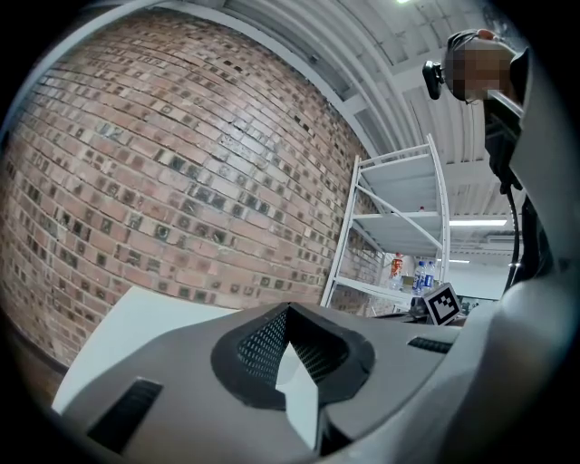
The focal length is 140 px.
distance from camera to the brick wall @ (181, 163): 0.395 m
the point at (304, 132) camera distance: 0.738 m
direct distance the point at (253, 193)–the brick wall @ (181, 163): 0.307 m
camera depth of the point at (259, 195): 0.584 m
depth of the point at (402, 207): 1.182 m
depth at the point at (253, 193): 0.566 m
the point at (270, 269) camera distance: 0.618 m
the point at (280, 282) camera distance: 0.651 m
